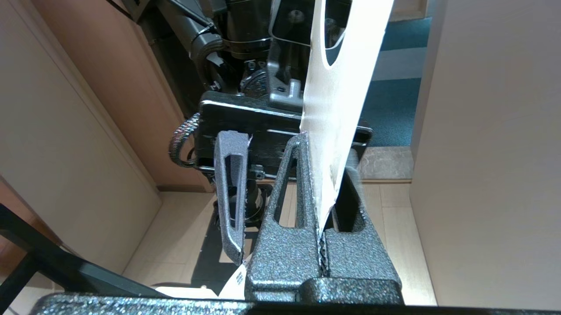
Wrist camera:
Looking through the camera, pixel <498, 177> is about fifty-one centimetres away.
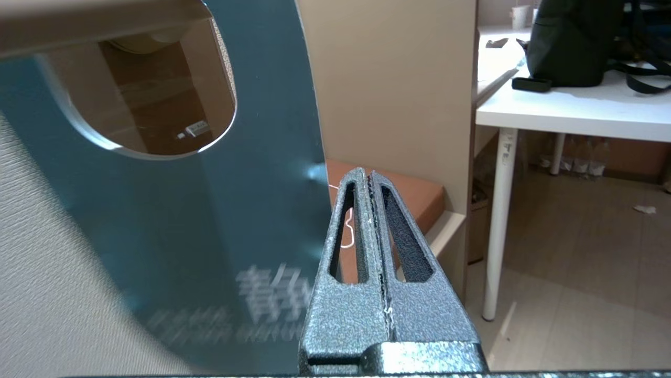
Looking through the camera, pixel <646, 285> is about one hundred twelve centimetres away.
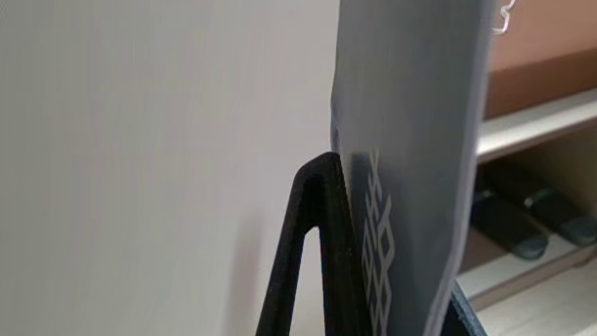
Looking through the camera, pixel <508, 245> is about one hundred twenty-three centimetres away.
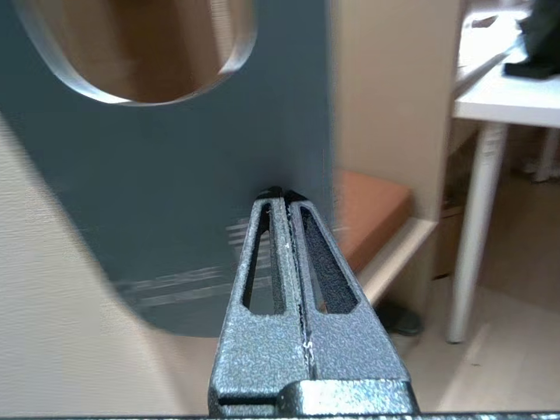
Looking through the camera, pixel <45, 341> is about fifteen centimetres away.
